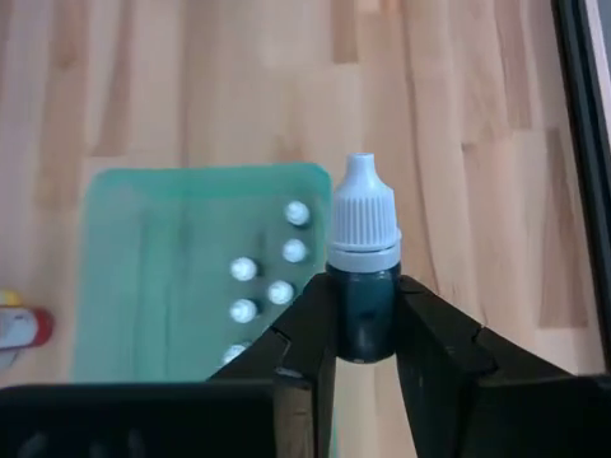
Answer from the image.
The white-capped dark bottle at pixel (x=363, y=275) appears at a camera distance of 9.0 centimetres.
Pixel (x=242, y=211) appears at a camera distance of 37.2 centimetres.
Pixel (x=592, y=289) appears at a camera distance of 32.4 centimetres.
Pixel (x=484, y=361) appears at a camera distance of 6.2 centimetres.
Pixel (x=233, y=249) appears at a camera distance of 36.7 centimetres.
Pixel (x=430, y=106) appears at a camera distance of 36.8 centimetres.
